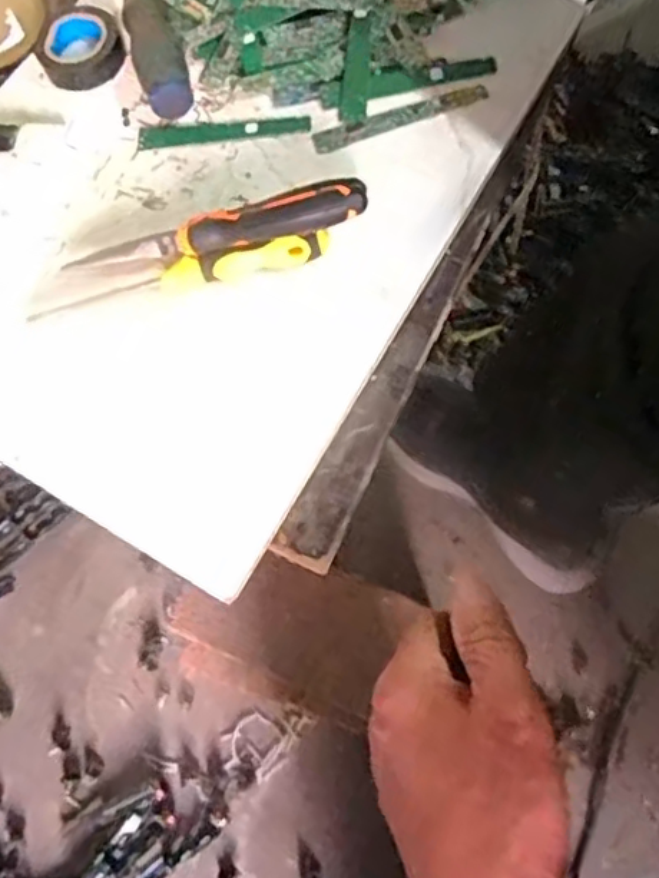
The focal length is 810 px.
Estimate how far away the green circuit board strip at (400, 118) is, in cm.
46.2
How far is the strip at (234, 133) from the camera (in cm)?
47.0
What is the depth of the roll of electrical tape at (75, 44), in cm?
50.1
